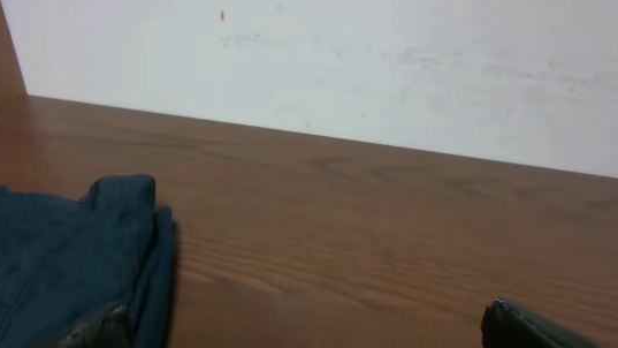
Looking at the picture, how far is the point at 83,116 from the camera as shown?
58.2cm

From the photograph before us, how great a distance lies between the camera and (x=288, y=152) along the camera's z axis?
545 mm

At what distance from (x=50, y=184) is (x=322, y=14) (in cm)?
40.3

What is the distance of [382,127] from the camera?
59.2 centimetres

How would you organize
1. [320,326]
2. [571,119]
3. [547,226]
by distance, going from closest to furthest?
[320,326], [547,226], [571,119]

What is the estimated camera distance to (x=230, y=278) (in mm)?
322

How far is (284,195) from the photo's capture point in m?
0.448

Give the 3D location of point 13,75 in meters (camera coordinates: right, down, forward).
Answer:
(-0.487, -0.162, 0.616)

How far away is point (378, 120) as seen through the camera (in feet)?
1.924

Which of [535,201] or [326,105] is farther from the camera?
[326,105]

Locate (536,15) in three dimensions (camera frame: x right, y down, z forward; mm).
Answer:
(302, -209, 497)

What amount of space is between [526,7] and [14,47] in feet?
2.534

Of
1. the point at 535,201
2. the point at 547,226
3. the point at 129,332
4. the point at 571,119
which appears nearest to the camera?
the point at 129,332

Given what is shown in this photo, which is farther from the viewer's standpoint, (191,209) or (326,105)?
(326,105)

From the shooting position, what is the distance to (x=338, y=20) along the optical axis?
1.731ft

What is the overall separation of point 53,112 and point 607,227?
80.2cm

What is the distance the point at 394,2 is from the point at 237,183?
0.320 metres

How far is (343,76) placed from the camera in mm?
563

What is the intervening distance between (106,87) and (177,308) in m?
0.477

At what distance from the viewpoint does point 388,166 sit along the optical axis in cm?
54.3

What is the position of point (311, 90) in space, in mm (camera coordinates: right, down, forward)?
(4, -127, 578)

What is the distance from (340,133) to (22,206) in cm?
42.5

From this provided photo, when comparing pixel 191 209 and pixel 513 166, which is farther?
pixel 513 166
